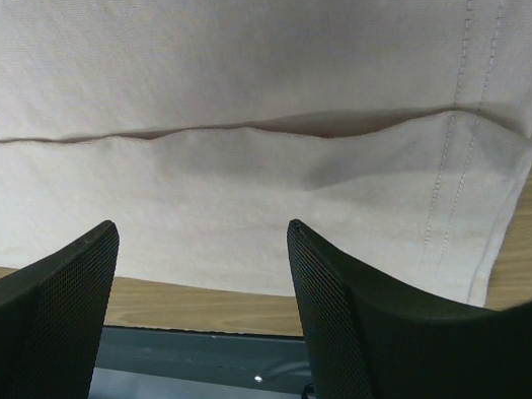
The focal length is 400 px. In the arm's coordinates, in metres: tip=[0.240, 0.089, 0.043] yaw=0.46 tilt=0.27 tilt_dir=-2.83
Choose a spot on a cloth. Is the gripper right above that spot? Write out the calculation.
Cloth: at (201, 203)
Where the gripper would land: (221, 170)
Error right in the image ≈ -0.010 m
Error up in the image ≈ -0.026 m
Image right, in the arm's axes = (cos(yaw), sin(yaw)) = (cos(0.46), sin(0.46)) = (0.896, 0.444)
Image up, in the arm's axes = (-sin(yaw), cos(yaw)) = (-0.444, 0.896)
Move = error right * image right + error up * image up = -0.010 * (0.896, 0.444) + (-0.026) * (-0.444, 0.896) = (0.003, -0.028) m
Target = tip + move = (0.240, 0.089) + (0.003, -0.028) = (0.243, 0.061) m
Distance to move = sqrt(0.003^2 + (-0.028)^2) = 0.028 m
Lined up (within 0.02 m)? 0.028 >= 0.02, so no
